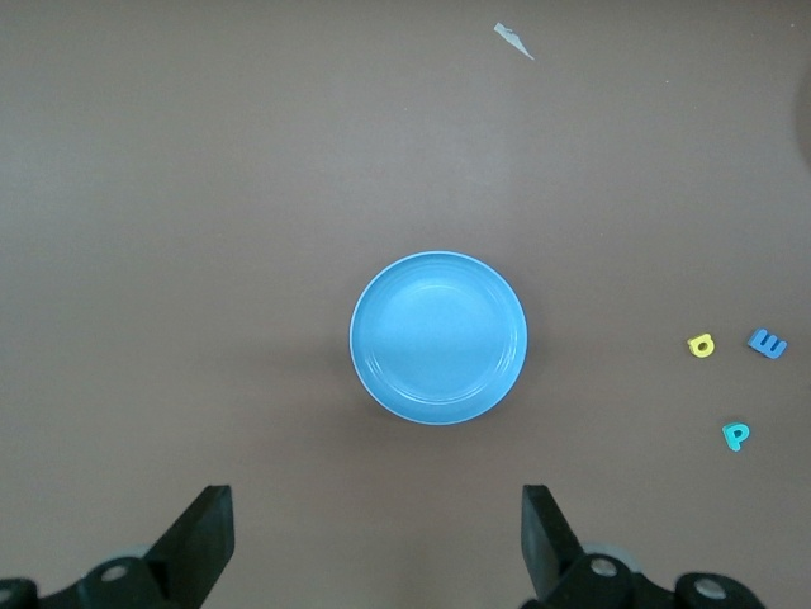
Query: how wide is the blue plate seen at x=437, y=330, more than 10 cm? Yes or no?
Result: yes
